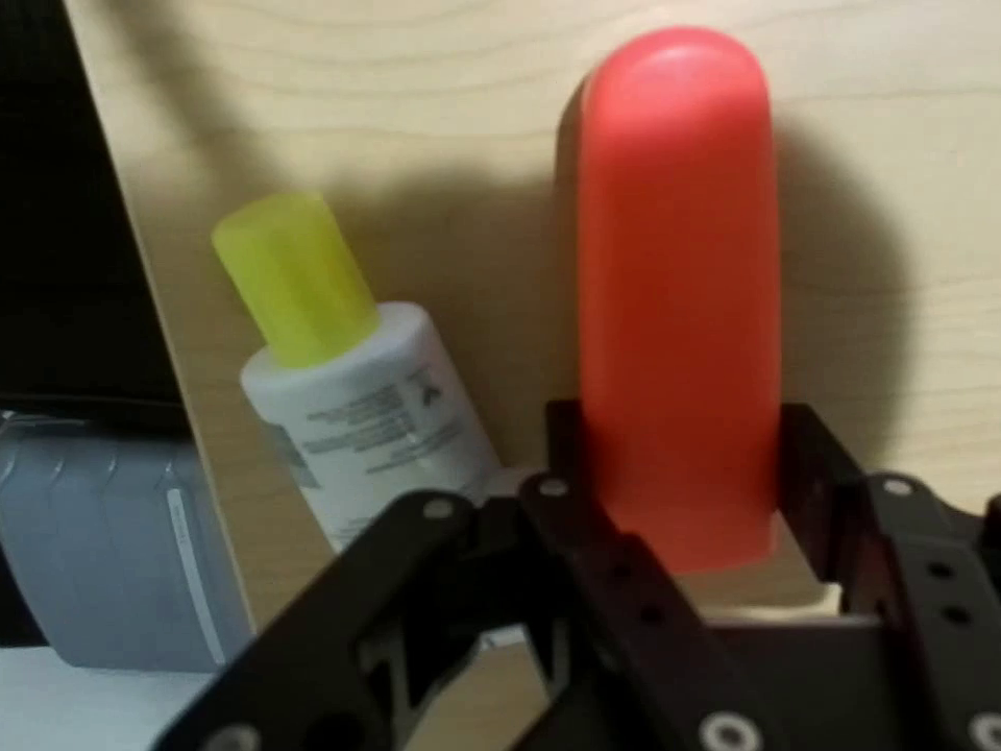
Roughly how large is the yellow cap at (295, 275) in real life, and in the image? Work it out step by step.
True size ≈ 3.3 cm
Edge pixels: (258, 200), (335, 356)
Size in pixels = √((335 − 258)² + (356 − 200)²) = 174 px
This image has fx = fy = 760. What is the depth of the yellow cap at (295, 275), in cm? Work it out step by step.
Depth = focal length × true size ÷ size in pixels = 760 × 3.3 ÷ 174 = 14.4 cm
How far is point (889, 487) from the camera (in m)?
0.127
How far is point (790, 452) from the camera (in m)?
0.157
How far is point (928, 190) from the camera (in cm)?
15.7
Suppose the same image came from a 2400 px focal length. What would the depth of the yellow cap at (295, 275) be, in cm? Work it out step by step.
Depth = focal length × true size ÷ size in pixels = 2400 × 3.3 ÷ 174 = 45.5 cm
